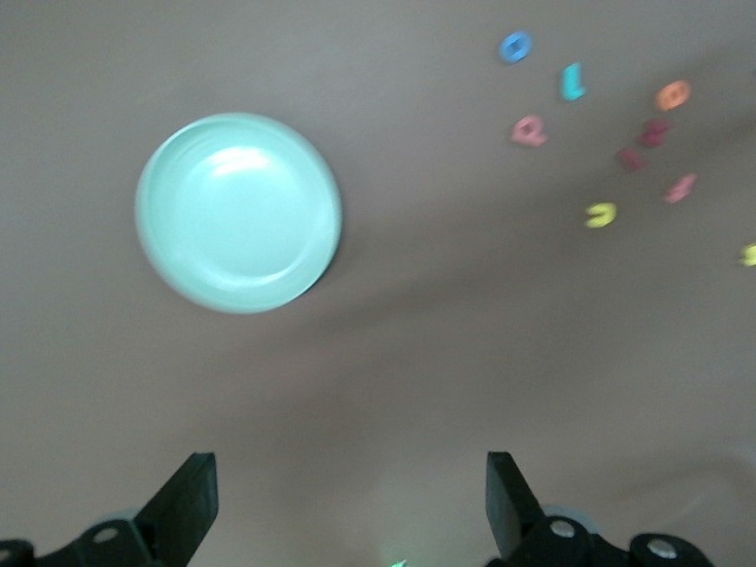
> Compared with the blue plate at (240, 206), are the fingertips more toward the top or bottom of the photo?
bottom
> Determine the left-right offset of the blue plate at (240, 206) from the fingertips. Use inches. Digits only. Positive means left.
5.5
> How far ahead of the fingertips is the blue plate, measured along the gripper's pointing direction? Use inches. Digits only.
12.8
